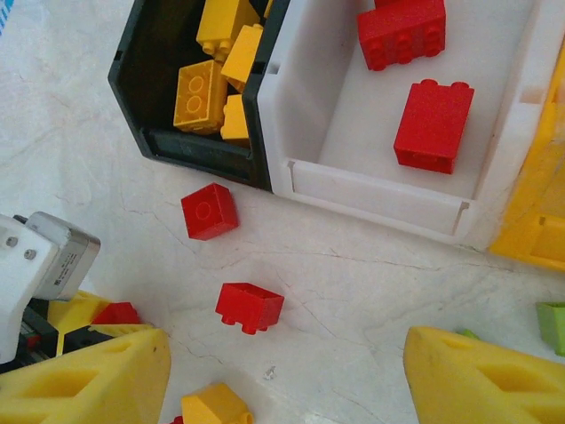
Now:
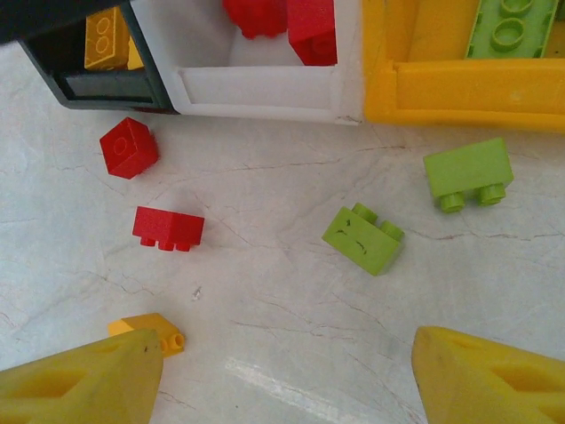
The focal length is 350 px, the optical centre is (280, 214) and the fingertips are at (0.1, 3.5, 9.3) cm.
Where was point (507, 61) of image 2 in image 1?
out of view
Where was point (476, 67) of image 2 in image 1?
out of view
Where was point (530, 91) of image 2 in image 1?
out of view
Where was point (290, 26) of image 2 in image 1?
[399, 135]
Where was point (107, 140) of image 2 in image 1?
[190, 202]
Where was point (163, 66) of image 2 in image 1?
[273, 154]
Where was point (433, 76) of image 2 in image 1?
out of view
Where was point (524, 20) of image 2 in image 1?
out of view
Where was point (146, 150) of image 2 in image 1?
[230, 220]
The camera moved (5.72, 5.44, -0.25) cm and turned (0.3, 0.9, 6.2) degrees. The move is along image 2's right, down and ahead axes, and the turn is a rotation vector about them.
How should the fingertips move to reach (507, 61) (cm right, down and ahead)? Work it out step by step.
Same point in image 1: out of view, so can't triangulate
Estimated depth ≈ 13.3 cm
Right of the camera ≈ 8.8 cm
Down from the camera ≈ -5.9 cm
From the fingertips = (right, down, depth) − fingertips = (8.8, -5.9, 13.3) − (0.1, 3.5, 9.3) = (8.7, -9.4, 4.0) cm
If I closed now, would that point be between the fingertips? no
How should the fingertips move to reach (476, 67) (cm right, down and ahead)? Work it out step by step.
Same point in image 1: out of view, so can't triangulate
Estimated depth ≈ 13.7 cm
Right of the camera = (x − centre x) × depth ÷ focal length = (476 − 280) × 13.7 ÷ 350 = 7.7 cm
Down from the camera = (y − centre y) × depth ÷ focal length = (67 − 214) × 13.7 ÷ 350 = -5.8 cm
From the fingertips = (right, down, depth) − fingertips = (7.7, -5.8, 13.7) − (0.1, 3.5, 9.3) = (7.6, -9.3, 4.4) cm
If I closed now, would that point be between the fingertips? no
